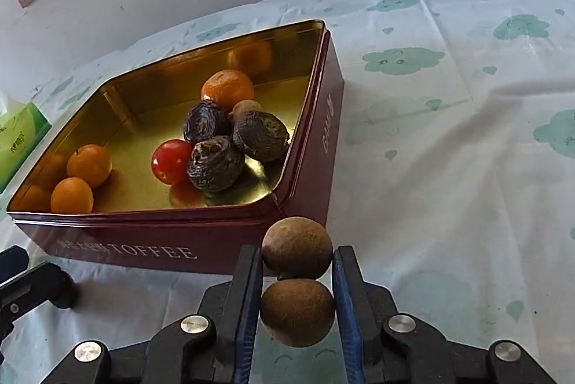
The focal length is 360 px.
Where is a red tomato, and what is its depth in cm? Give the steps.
Pixel: (170, 159)
Opposite edges: (166, 184), (174, 139)
Size in the image = sqrt((174 - 166)^2 + (184 - 139)^2) = 46 px
Real size: about 3.0 cm
Depth = focal length * real size / size in the image = 360 * 3.0 / 46 = 23.5 cm
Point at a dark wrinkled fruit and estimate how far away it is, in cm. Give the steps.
Pixel: (215, 165)
Opposite edges: (191, 182), (235, 147)
Size in the image = sqrt((235 - 191)^2 + (182 - 147)^2) = 56 px
Real size: about 3.4 cm
Depth = focal length * real size / size in the image = 360 * 3.4 / 56 = 21.9 cm
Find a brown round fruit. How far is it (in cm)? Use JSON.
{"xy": [296, 308], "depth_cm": 10.4}
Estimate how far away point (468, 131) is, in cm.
18.9
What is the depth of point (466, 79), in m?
0.23
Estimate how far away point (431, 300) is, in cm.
13.0
